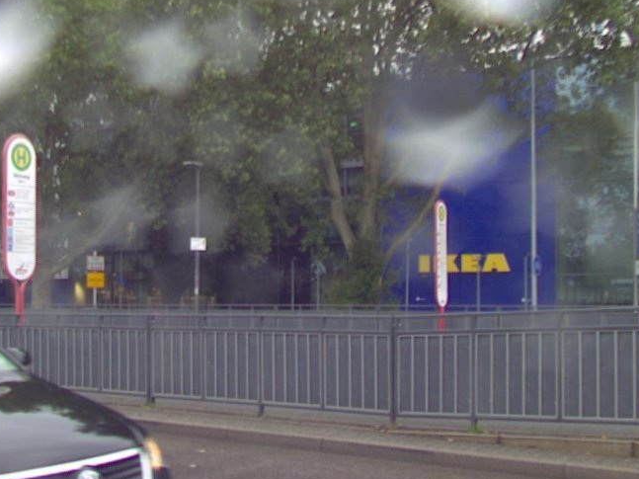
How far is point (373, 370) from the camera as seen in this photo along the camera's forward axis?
886cm

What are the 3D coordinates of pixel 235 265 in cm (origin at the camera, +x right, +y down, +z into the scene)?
(-522, 155, 6013)

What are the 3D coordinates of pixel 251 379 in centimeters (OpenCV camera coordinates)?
(-67, 132, 954)

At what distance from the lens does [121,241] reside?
63.2 metres

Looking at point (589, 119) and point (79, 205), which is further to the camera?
point (79, 205)

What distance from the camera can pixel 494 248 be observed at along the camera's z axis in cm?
6089

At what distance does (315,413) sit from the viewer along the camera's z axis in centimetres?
936

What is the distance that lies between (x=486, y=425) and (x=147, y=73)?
1108 inches

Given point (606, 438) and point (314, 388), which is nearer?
point (606, 438)

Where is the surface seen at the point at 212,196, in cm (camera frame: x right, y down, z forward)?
(-504, -195, 4567)

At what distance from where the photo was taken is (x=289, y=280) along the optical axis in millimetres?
68441

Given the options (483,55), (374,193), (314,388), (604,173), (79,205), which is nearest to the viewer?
(314,388)

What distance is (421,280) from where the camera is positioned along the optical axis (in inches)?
2487

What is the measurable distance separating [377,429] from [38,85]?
39.5 metres

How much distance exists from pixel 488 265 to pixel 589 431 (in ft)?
174

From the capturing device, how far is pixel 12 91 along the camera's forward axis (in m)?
38.3

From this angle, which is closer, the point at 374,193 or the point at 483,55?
the point at 483,55

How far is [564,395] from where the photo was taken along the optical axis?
8.00 m

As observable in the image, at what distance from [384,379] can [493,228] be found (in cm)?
5311

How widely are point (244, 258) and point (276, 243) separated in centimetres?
742

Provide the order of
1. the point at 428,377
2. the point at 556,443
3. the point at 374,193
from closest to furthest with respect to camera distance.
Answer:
the point at 556,443 < the point at 428,377 < the point at 374,193

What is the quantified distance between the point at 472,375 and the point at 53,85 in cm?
3234

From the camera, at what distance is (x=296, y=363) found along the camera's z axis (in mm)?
9294
